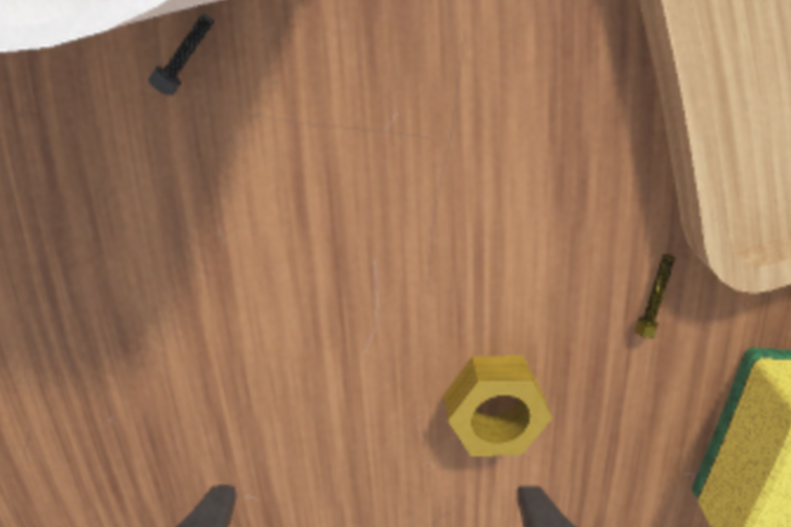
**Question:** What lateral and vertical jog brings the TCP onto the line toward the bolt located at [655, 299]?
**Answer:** Approximately 78 mm to the right and 12 mm up.

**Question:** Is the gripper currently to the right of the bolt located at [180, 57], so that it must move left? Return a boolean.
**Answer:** true

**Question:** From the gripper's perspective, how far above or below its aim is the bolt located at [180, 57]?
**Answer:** Moving 77 mm up aligns it.

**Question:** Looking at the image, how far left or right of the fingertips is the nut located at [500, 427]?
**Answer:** Looks like 36 mm to the right.

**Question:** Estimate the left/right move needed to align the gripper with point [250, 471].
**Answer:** 40 mm to the left or so.

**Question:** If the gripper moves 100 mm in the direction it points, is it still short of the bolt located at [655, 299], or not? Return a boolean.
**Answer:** false

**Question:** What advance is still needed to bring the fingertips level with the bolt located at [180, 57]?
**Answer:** 60 mm from the fingertips.

